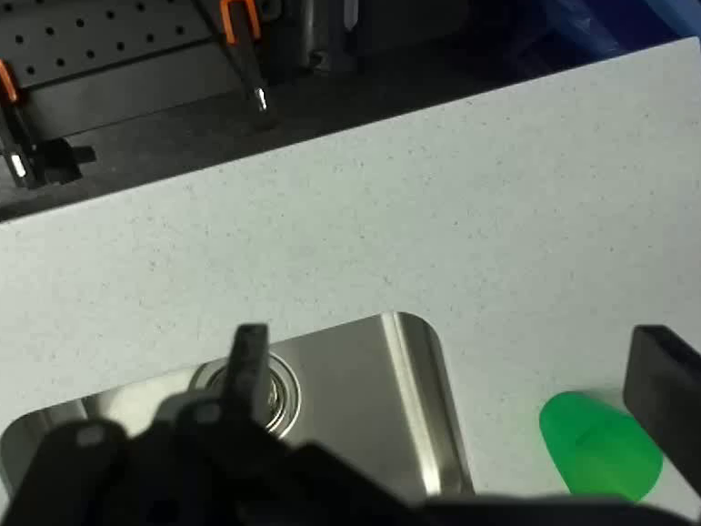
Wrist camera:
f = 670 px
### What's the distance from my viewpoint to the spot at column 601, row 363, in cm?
It's 58.3 centimetres away.

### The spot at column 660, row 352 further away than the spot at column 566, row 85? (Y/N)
N

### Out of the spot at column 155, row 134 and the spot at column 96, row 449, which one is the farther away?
My answer is the spot at column 155, row 134.

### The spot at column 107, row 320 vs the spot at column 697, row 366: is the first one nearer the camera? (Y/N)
N

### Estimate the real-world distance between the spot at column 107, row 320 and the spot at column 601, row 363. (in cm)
I get 41.4 centimetres.

